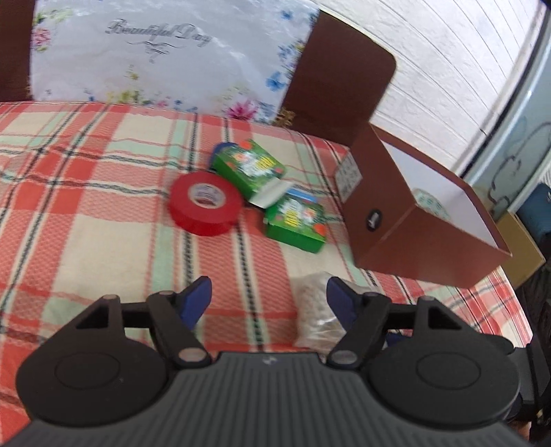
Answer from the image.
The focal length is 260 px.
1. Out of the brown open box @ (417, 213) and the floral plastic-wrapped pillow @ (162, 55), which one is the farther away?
the floral plastic-wrapped pillow
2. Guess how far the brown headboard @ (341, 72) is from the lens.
0.397 metres
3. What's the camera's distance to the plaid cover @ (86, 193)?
0.195 metres
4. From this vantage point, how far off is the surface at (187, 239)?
0.211 metres
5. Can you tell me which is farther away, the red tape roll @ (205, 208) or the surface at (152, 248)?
the red tape roll @ (205, 208)
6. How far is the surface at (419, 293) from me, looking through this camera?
0.277 metres
